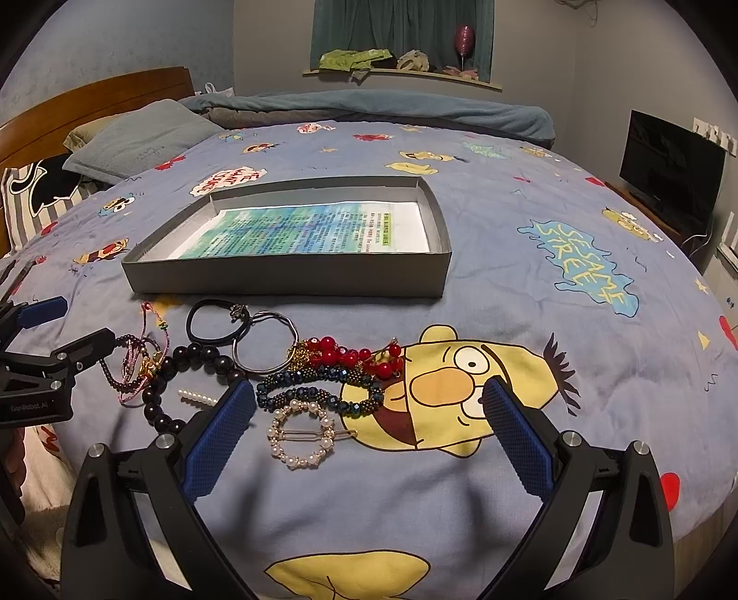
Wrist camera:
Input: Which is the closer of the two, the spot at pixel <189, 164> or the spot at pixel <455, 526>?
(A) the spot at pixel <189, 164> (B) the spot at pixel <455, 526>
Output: (B)
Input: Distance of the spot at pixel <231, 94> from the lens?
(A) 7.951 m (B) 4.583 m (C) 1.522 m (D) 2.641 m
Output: (C)
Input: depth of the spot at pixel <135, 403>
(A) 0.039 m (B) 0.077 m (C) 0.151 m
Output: (C)
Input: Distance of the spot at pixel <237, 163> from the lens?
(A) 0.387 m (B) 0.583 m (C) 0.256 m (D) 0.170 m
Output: (B)
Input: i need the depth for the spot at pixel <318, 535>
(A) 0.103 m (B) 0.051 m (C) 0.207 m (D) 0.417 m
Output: (A)
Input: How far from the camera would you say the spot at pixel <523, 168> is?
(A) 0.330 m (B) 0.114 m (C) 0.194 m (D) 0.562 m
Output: (D)
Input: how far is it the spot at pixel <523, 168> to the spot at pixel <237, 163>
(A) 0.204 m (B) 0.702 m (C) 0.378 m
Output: (B)
